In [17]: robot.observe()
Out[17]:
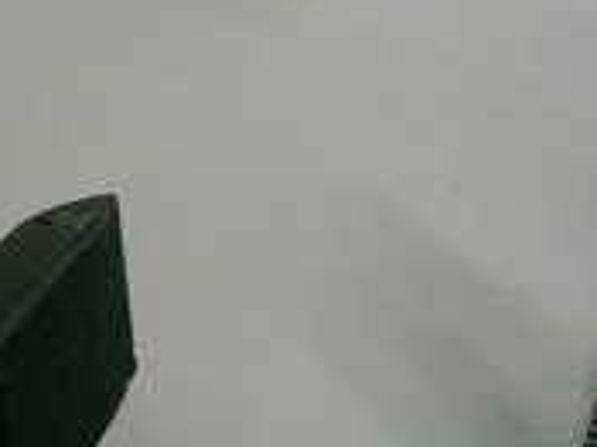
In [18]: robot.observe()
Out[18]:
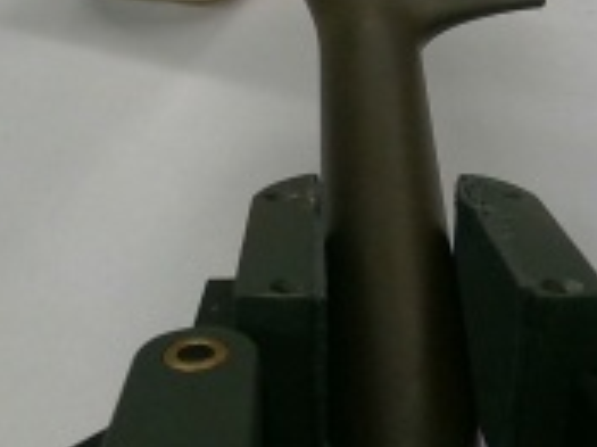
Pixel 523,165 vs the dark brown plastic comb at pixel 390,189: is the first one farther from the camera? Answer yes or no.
Yes
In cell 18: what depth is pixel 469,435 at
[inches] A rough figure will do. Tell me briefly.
The depth of pixel 469,435 is 3 in.
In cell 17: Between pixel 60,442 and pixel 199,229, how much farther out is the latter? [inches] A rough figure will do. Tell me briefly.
Depth-wise, pixel 199,229 exceeds pixel 60,442 by 5 in.
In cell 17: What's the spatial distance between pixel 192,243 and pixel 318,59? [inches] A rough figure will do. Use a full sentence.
Measured in 3D, the distance from pixel 192,243 to pixel 318,59 is 3 in.
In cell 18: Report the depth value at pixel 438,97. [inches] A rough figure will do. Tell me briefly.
The distance from the camera to pixel 438,97 is 9 in.
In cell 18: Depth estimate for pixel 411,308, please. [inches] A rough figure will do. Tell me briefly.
The camera is separated from pixel 411,308 by 3 in.
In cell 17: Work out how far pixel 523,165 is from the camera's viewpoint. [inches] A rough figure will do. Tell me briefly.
Pixel 523,165 lies at roughly 7 in from the camera.
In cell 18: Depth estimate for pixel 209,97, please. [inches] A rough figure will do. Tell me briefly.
The range from the camera to pixel 209,97 is 10 in.
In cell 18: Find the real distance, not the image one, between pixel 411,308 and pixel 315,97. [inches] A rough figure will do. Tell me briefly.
The estimated distance from pixel 315,97 to pixel 411,308 is 7 in.
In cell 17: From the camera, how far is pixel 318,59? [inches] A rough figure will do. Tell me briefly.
Pixel 318,59 appears at a camera distance of 9 in.
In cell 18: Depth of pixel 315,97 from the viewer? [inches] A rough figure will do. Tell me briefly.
The scene depth at pixel 315,97 is 10 in.
